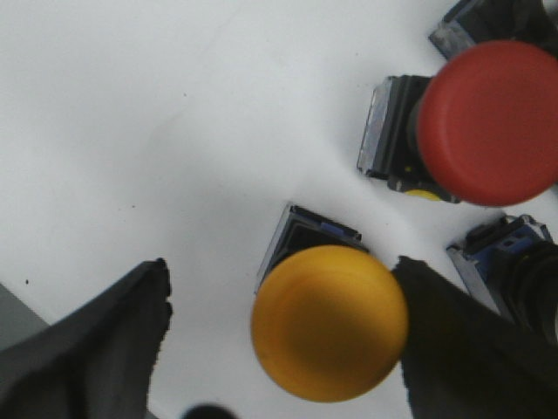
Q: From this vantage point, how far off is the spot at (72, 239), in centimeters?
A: 17 cm
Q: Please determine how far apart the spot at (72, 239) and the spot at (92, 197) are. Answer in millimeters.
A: 19 mm
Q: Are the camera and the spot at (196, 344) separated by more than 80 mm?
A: yes
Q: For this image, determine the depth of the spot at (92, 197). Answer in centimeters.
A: 17 cm
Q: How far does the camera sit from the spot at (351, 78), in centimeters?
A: 17 cm
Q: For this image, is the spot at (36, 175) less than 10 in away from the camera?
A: yes
